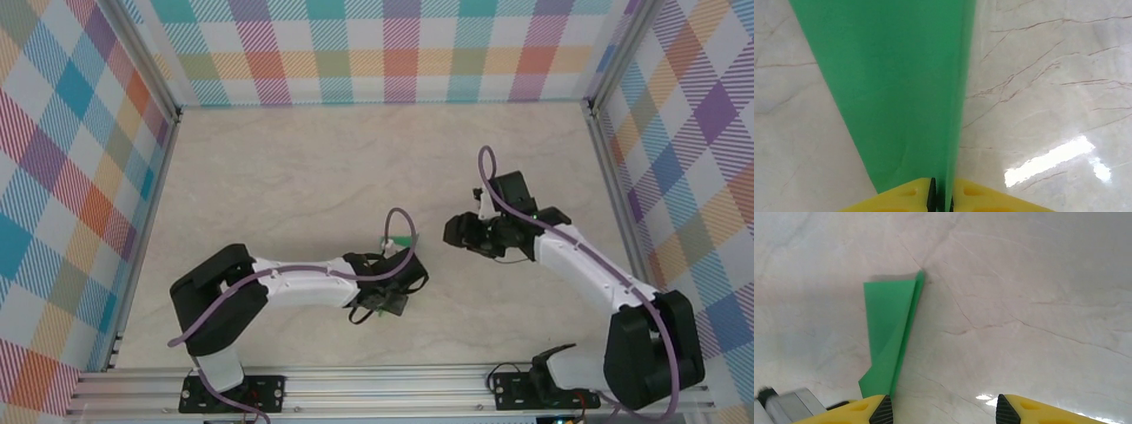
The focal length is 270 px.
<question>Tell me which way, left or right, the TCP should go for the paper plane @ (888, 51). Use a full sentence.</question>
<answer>Compared with the jaws, the paper plane @ (888, 51) is off to the left.</answer>
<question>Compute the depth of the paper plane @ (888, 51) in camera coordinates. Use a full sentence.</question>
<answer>The distance from the camera to the paper plane @ (888, 51) comes out to 9.5 cm.</answer>
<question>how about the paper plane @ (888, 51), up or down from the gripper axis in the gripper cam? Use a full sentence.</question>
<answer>To aim directly at the paper plane @ (888, 51), the end effector must shift, in its own camera frame, up.</answer>
